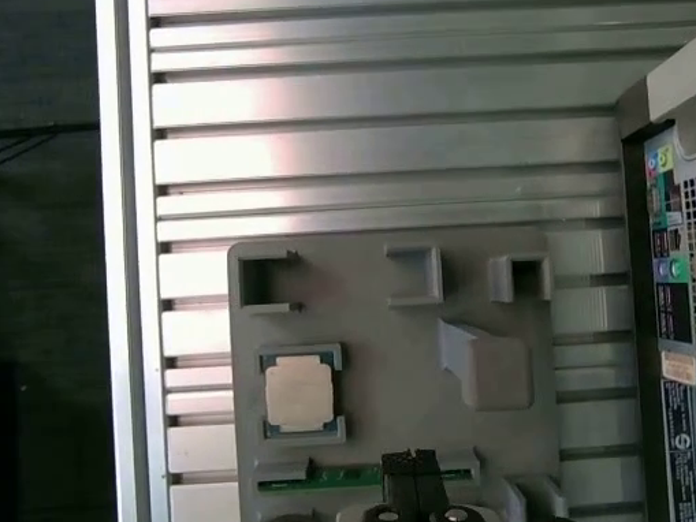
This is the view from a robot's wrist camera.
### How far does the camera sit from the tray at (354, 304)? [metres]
0.369

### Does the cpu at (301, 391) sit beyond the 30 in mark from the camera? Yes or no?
no

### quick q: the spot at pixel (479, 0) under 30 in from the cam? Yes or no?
yes

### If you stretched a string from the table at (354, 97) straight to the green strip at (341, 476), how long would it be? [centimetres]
25.6

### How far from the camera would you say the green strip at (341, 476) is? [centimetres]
34.9

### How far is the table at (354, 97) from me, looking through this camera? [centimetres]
38.2

